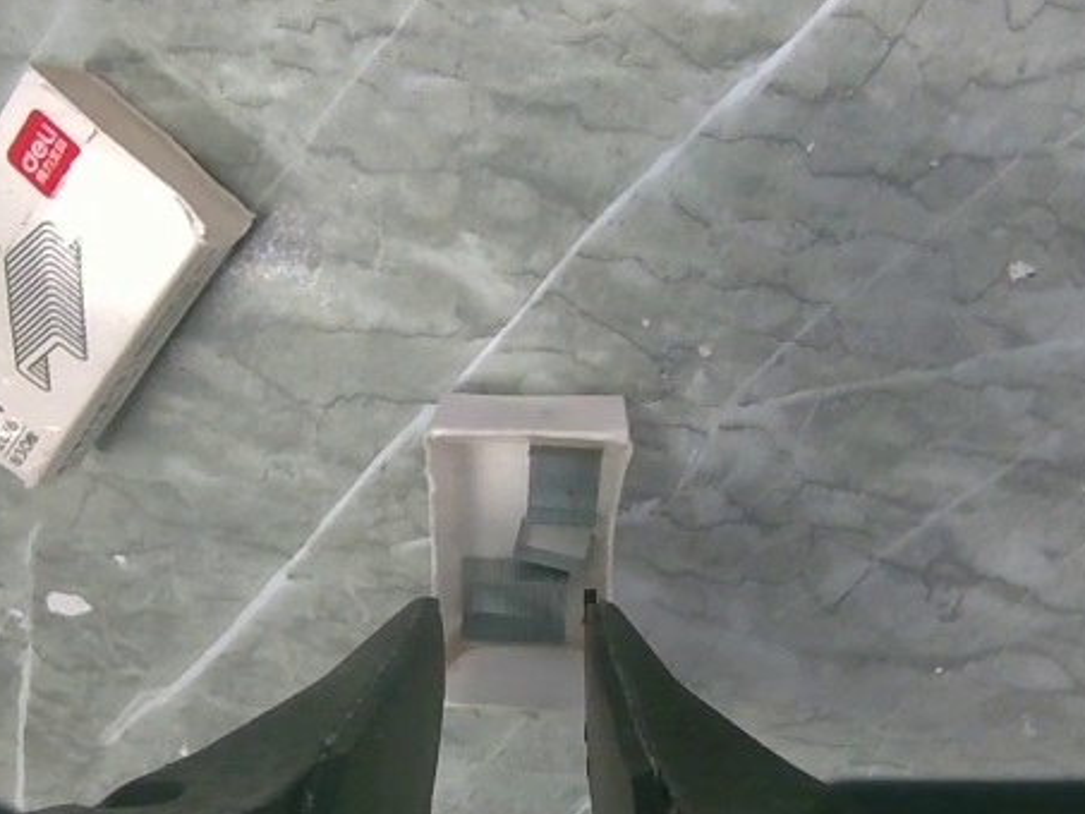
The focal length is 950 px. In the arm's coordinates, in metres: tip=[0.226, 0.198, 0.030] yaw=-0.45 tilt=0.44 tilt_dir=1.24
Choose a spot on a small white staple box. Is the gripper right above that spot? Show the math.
Small white staple box: at (82, 233)
Where the gripper would land: (518, 576)
Offset right in the image ≈ -0.056 m
Offset up in the image ≈ 0.060 m
Image right, in the arm's axes = (cos(yaw), sin(yaw)) = (cos(-0.45), sin(-0.45)) = (0.900, -0.435)
Image up, in the arm's axes = (-sin(yaw), cos(yaw)) = (0.435, 0.900)
Move = offset right × image right + offset up × image up = -0.056 × (0.900, -0.435) + 0.060 × (0.435, 0.900) = (-0.024, 0.078) m
New position = tip + move = (0.226, 0.198) + (-0.024, 0.078) = (0.202, 0.276) m
Distance to move = √((-0.024)² + 0.078²) = 0.082 m
Lined up (within 0.02 m)? 0.082 ≥ 0.02, so no
